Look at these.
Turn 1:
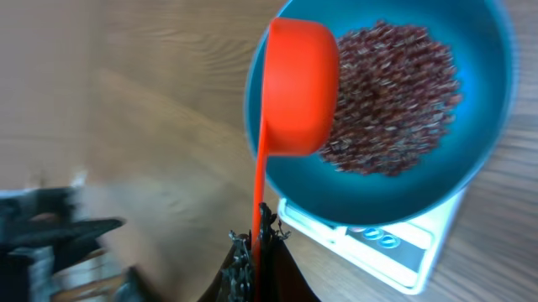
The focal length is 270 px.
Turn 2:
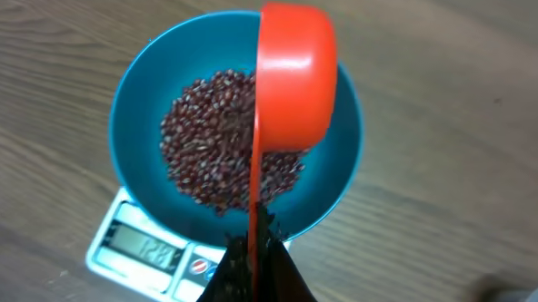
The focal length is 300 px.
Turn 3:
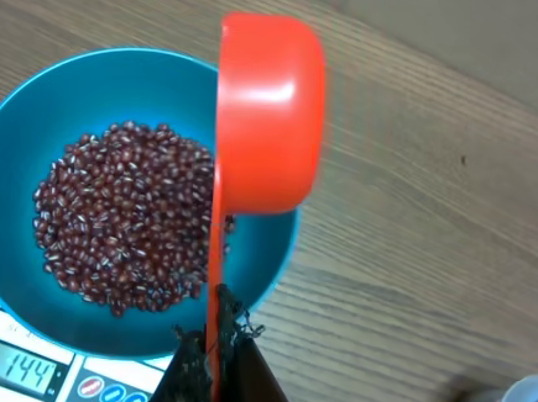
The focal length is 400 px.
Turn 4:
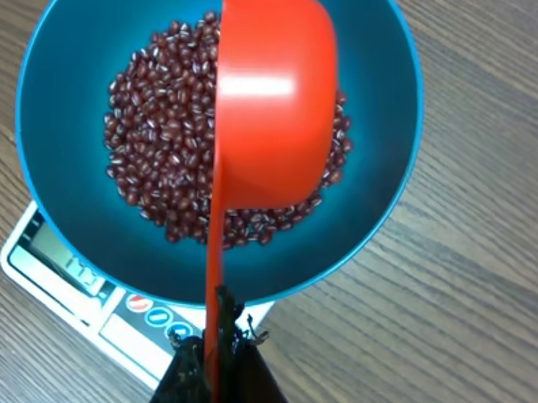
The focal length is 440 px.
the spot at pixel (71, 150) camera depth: 205mm
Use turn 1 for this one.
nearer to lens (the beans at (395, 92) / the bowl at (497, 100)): the bowl
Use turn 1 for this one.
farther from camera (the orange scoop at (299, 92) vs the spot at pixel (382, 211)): the spot at pixel (382, 211)
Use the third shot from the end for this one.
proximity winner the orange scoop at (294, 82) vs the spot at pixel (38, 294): the orange scoop at (294, 82)
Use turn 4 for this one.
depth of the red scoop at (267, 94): 102mm
